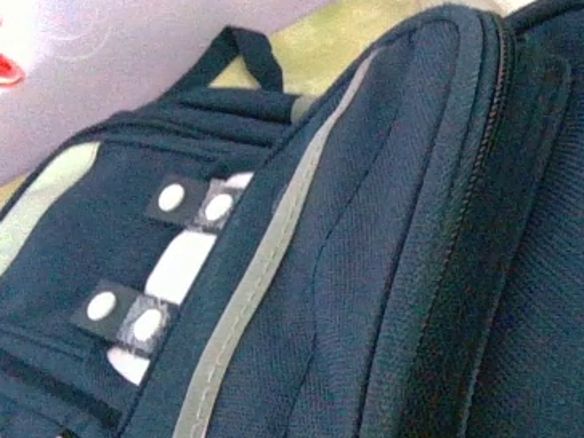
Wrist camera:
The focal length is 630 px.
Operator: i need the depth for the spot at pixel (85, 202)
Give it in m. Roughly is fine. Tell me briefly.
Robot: From the viewpoint of this photo, the spot at pixel (85, 202) is 0.37 meters away.
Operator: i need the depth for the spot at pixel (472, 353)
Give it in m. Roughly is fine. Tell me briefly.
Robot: From the viewpoint of this photo, the spot at pixel (472, 353) is 0.10 meters away.
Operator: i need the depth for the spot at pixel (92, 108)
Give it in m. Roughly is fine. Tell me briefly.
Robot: From the viewpoint of this photo, the spot at pixel (92, 108) is 0.49 meters away.
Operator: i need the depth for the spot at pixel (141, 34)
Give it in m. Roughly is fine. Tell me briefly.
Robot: From the viewpoint of this photo, the spot at pixel (141, 34) is 0.48 meters away.
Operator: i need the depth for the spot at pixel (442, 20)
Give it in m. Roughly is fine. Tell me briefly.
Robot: From the viewpoint of this photo, the spot at pixel (442, 20) is 0.13 meters away.
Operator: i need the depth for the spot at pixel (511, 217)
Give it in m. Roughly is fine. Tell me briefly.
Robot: From the viewpoint of this photo, the spot at pixel (511, 217) is 0.11 meters away.
